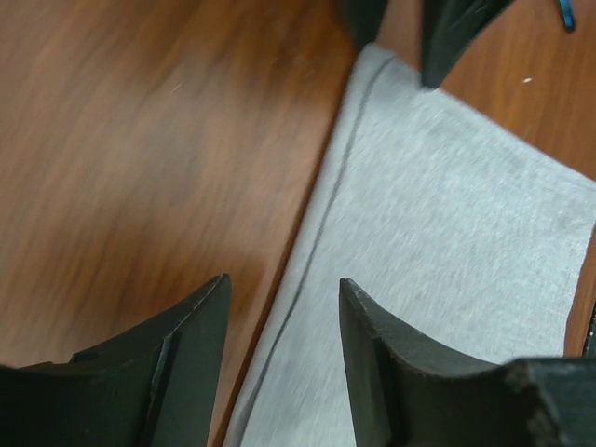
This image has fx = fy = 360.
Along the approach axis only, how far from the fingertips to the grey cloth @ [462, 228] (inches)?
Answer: 3.2
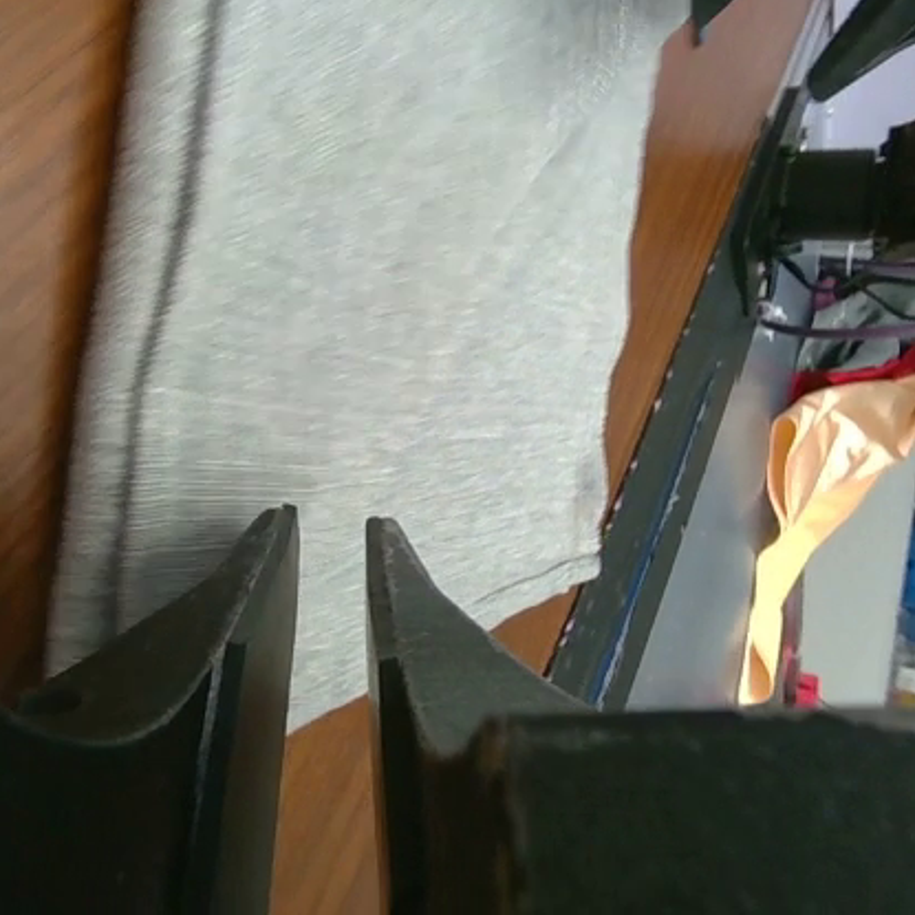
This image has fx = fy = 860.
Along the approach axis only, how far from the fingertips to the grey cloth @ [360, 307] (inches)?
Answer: 2.5
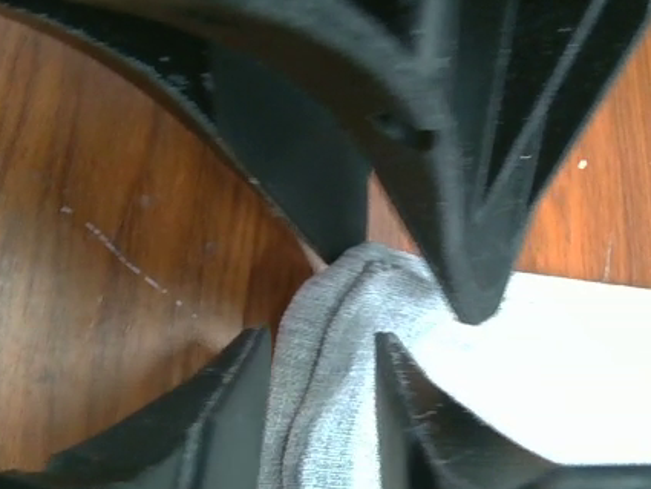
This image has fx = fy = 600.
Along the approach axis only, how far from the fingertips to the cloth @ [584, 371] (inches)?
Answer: 1.3
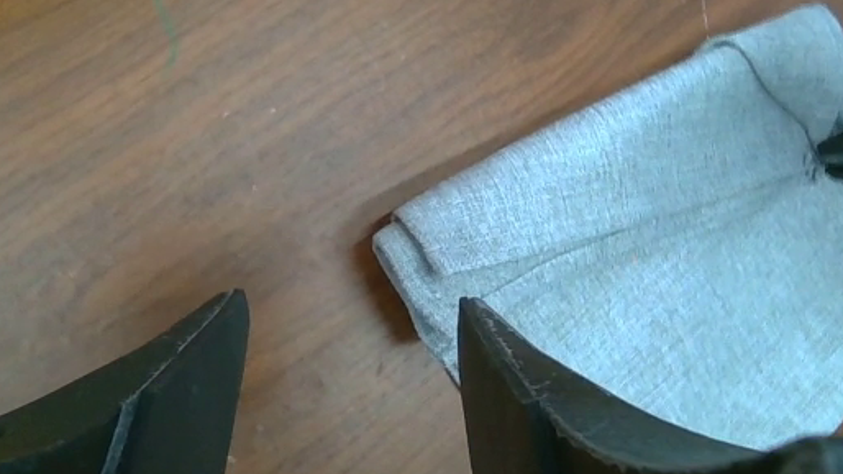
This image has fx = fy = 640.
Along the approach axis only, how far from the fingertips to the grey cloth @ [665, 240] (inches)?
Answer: 3.5
